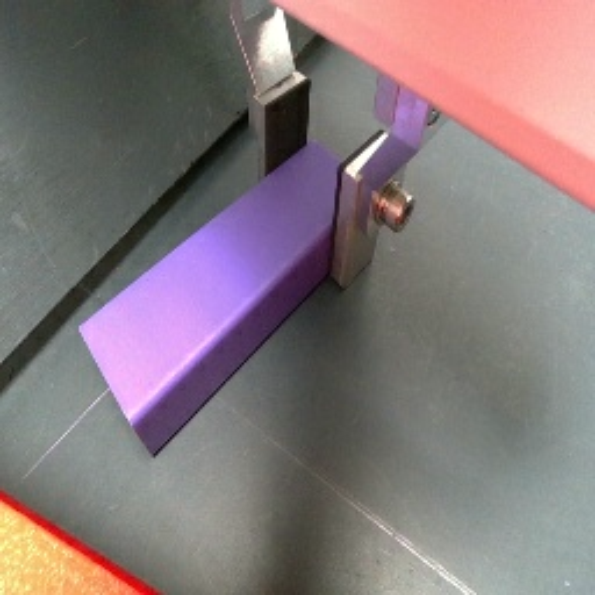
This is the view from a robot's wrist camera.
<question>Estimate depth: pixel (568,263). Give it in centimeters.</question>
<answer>14.6cm.</answer>
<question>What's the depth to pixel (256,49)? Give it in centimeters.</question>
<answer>12.1cm.</answer>
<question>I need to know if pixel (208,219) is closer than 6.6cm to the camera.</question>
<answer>Nope.</answer>
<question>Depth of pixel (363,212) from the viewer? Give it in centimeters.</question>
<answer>11.6cm.</answer>
